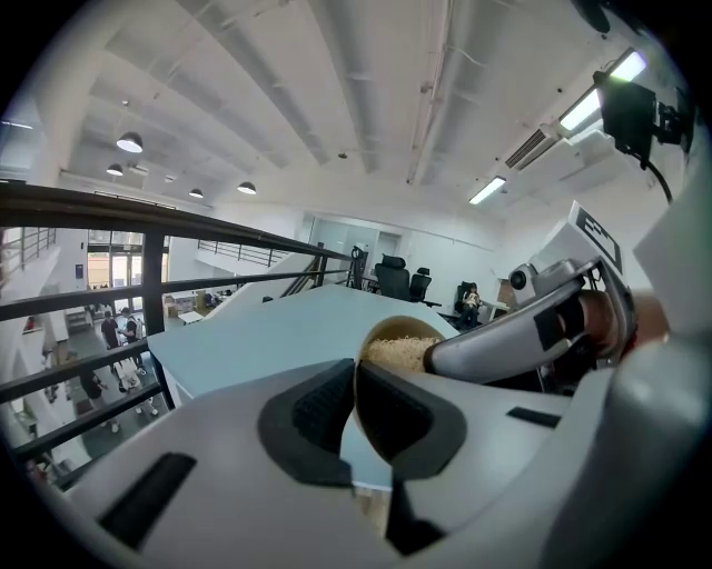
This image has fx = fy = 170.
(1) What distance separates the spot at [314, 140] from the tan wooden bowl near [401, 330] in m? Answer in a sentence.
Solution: Measured in 3D, the distance from the spot at [314, 140] to the tan wooden bowl near [401, 330] is 5.17 m.
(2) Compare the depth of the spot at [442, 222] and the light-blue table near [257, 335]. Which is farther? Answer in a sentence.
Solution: Between the spot at [442, 222] and the light-blue table near [257, 335], the greater distance from the camera belongs to the spot at [442, 222].
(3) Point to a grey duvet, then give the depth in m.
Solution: I can't spot any grey duvet.
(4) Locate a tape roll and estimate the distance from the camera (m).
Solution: No tape roll in view, so I can't say.
